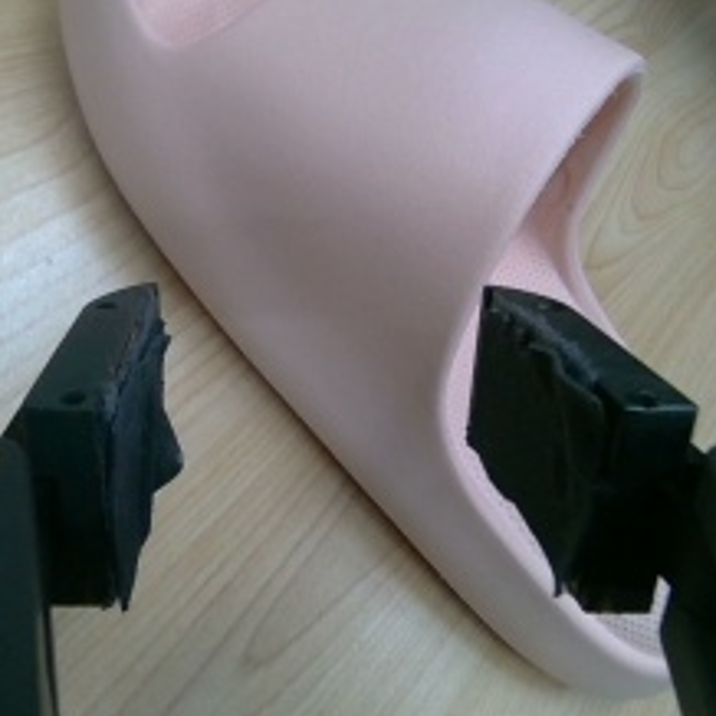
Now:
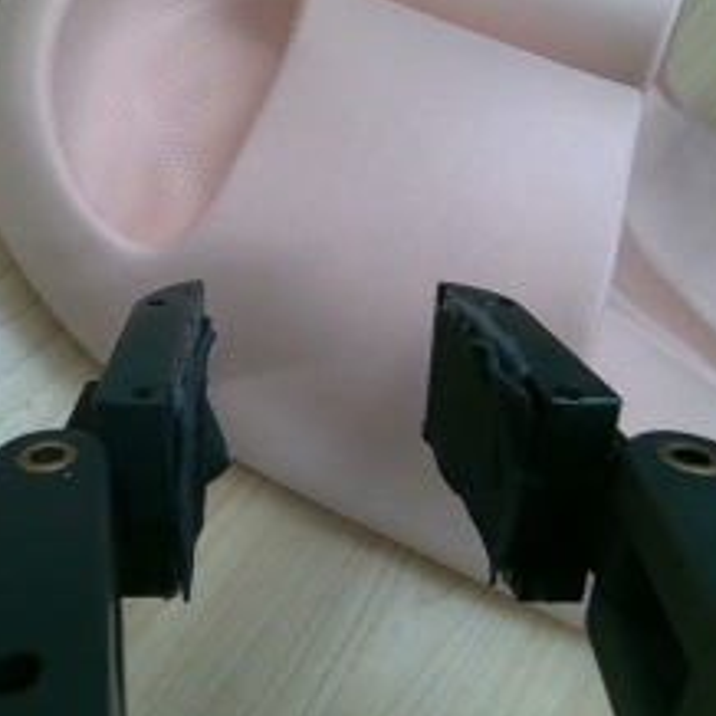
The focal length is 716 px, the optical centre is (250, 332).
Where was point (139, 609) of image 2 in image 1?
hidden
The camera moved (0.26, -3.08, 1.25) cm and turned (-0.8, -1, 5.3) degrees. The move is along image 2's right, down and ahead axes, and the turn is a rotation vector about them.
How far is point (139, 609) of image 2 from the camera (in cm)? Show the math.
Same point in image 1: hidden, so can't triangulate
Depth ~ 15.0 cm
